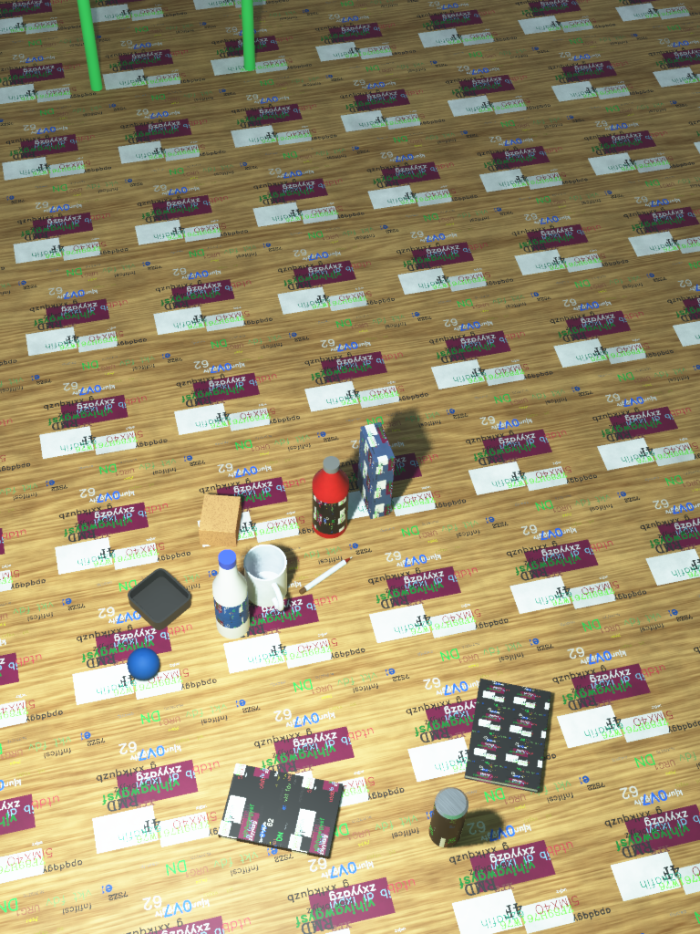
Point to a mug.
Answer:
(266, 575)

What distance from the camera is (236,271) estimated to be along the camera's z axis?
2.920 meters

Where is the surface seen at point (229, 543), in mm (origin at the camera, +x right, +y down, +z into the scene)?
(-226, 142, 2498)

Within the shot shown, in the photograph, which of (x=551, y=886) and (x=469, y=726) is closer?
(x=551, y=886)

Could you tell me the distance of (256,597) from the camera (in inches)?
95.11

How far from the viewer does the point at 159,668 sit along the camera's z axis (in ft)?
7.647

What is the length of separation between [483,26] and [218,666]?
6.321 feet

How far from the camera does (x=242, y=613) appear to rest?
2.338 m

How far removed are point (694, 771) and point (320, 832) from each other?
0.646 metres

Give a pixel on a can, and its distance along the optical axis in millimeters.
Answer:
(448, 816), 2078 millimeters

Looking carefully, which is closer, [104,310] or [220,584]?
[220,584]

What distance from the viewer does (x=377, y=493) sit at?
248.8 centimetres

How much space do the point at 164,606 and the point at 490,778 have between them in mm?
661

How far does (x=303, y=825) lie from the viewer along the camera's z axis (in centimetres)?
218.6

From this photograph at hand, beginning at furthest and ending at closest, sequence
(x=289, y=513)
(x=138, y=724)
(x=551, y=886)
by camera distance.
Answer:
1. (x=289, y=513)
2. (x=138, y=724)
3. (x=551, y=886)

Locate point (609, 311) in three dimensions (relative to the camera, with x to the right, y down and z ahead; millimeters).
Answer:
(560, -335, 2882)

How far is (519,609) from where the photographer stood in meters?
2.448

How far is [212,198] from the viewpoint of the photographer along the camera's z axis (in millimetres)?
3050

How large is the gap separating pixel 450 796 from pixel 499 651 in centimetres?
37.0
